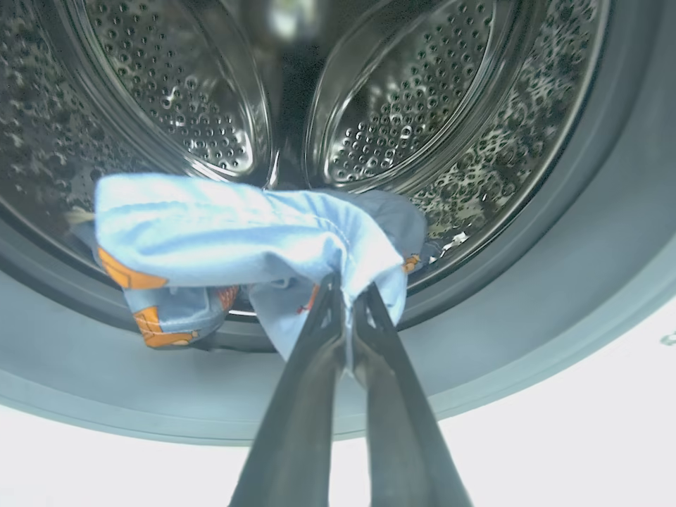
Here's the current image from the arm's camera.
What distance separates the spot at 77,379 from the camera?
Answer: 21.5 centimetres from the camera.
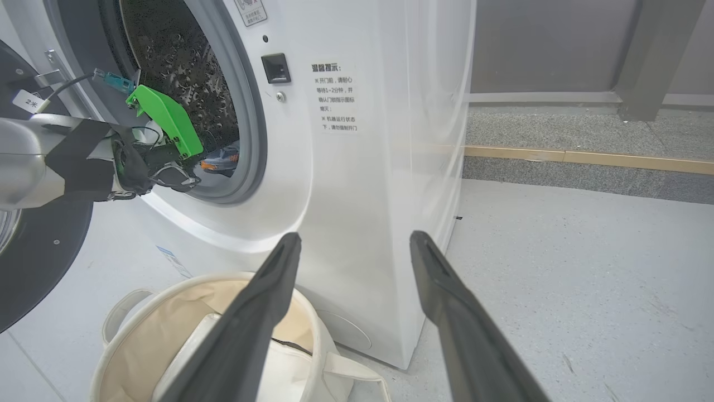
What distance separates the washer at 357,167 from the camera?
Answer: 22.4 centimetres from the camera.
